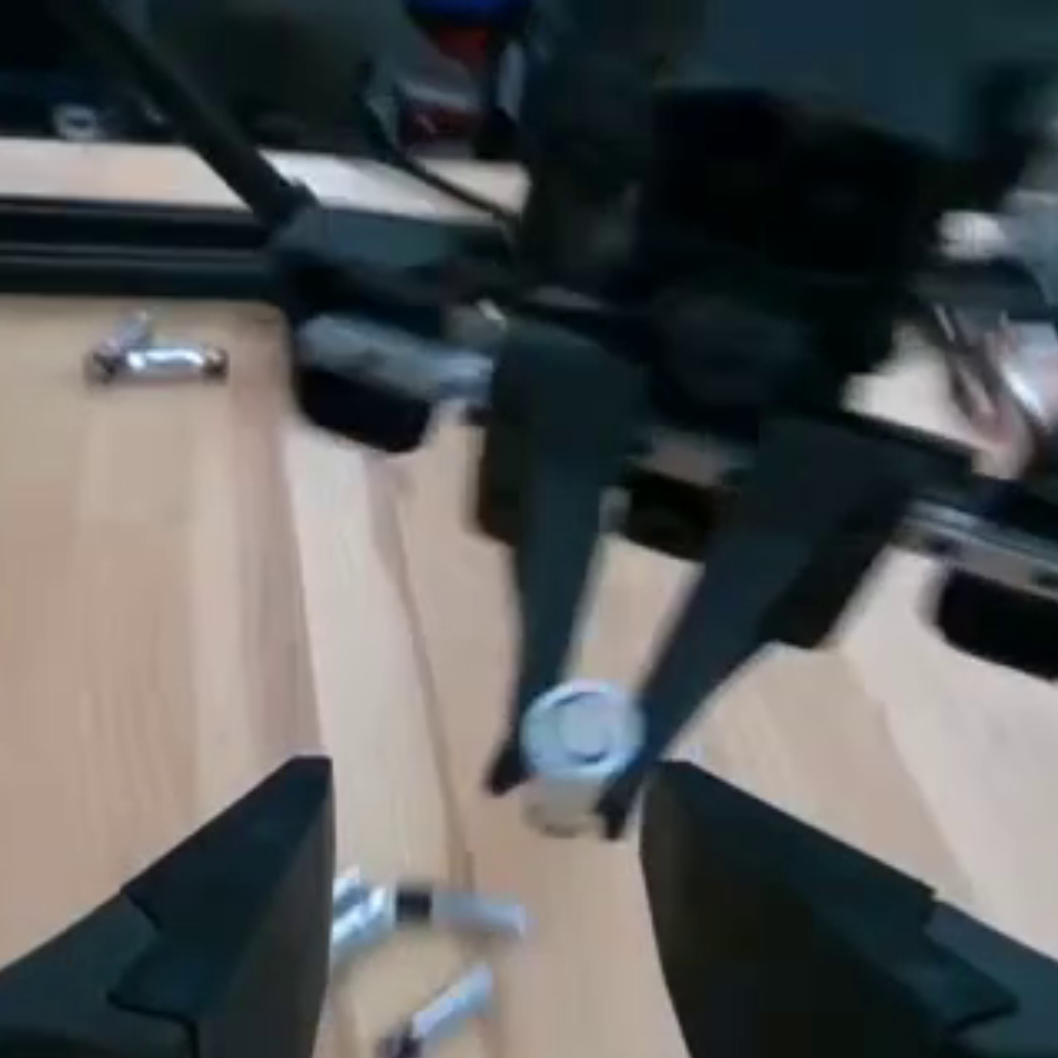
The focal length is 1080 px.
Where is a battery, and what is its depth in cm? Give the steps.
Location: (580, 726)
Edges: (527, 758), (633, 758)
Span in the image = 633 - 527 = 106 px
Real span ≈ 1.6 cm
Depth = focal length × real span / span in the image = 1080 × 1.6 / 106 = 16.3 cm
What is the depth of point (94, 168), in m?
0.681
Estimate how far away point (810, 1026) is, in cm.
7.2
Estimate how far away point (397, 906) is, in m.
0.358
